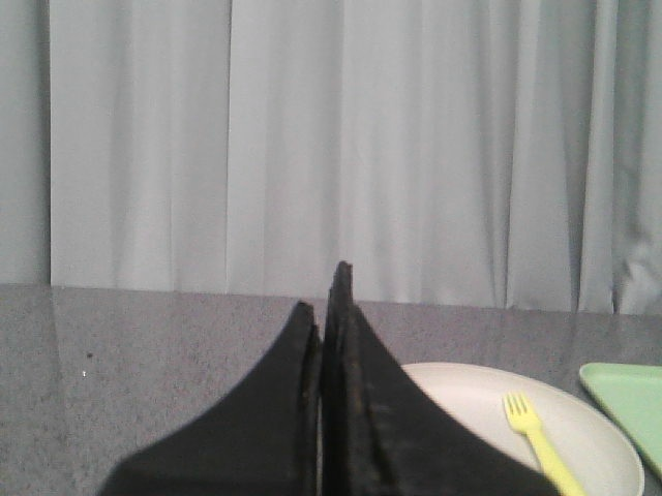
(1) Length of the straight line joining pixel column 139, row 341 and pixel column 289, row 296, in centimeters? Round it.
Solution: They're about 25 cm apart.
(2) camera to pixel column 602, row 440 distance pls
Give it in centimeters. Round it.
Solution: The camera is 41 cm from pixel column 602, row 440.
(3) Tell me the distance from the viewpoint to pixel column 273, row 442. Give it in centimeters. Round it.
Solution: 6 cm or so.
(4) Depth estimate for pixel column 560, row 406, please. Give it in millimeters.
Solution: That's 452 mm.
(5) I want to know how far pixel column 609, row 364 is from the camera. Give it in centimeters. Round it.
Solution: 55 cm from the camera.
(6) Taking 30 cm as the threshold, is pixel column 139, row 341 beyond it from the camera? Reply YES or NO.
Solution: YES
